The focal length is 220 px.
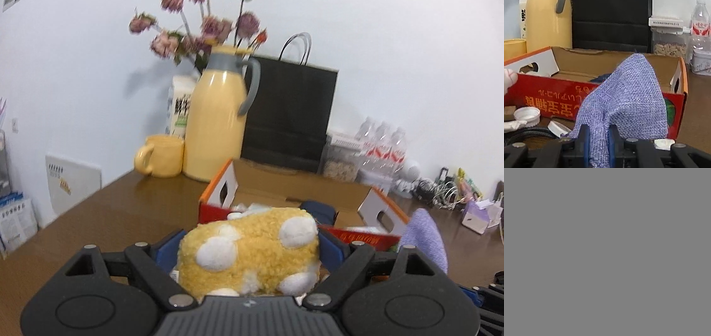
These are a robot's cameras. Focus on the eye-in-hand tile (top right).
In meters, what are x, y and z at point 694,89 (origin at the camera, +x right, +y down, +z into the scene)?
(0.200, 0.014, 0.473)

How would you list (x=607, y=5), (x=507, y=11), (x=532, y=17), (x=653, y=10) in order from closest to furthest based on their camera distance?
(x=532, y=17) < (x=607, y=5) < (x=653, y=10) < (x=507, y=11)

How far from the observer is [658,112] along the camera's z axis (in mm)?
146

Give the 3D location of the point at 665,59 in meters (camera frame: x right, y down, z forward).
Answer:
(0.129, -0.053, 0.471)

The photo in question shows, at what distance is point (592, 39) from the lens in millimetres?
689

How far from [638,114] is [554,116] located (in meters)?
0.215

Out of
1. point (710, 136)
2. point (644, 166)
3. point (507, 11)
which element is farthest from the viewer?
point (507, 11)

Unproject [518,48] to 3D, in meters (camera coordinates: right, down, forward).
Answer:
(-0.265, -0.104, 0.604)

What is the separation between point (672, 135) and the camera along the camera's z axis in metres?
0.279

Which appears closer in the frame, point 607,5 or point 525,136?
point 525,136

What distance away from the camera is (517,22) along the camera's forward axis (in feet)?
2.919

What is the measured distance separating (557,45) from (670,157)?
54.9cm

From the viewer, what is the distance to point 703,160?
79 mm

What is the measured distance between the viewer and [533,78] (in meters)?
0.313

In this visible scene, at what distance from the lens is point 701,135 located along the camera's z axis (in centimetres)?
29.5

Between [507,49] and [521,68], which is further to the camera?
[507,49]

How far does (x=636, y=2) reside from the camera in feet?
1.997

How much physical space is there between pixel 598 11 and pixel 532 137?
49.1 centimetres

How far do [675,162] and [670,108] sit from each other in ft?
0.627

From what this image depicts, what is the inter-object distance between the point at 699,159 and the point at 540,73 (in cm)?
45.4

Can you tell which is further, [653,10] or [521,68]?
[653,10]

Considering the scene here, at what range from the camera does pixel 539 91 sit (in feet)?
1.045

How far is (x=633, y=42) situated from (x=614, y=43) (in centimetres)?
6.1
